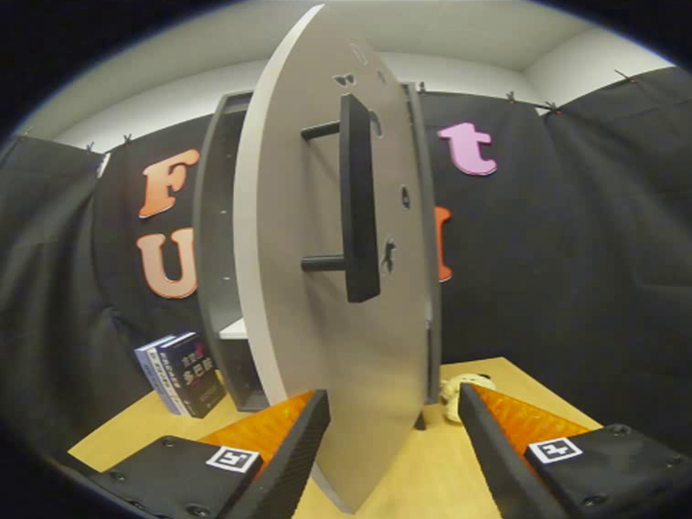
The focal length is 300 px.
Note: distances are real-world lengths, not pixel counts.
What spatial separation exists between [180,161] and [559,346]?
1633 mm

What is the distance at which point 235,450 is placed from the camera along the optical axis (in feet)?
0.238

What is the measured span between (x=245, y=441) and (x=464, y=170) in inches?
39.35

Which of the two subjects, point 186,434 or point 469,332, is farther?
point 469,332

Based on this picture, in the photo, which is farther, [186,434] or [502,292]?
[502,292]

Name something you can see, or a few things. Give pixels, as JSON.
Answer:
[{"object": "swung-out cabinet door", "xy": [307, 316]}]

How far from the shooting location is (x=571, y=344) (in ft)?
2.756

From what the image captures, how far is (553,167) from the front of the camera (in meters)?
0.878

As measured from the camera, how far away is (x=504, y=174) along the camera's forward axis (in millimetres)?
885

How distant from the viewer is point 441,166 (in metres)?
0.887

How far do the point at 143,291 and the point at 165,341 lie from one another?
0.513 m

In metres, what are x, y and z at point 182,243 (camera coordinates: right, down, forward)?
(-0.584, -0.080, 0.955)

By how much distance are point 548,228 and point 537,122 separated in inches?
20.38

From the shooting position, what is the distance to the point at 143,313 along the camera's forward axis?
0.963 meters

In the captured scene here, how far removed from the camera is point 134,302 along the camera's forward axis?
95.6cm

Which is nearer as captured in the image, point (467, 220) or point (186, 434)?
point (186, 434)

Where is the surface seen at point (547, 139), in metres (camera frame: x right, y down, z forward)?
(0.747, -0.573, 0.885)

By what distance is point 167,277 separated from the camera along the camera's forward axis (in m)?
0.958
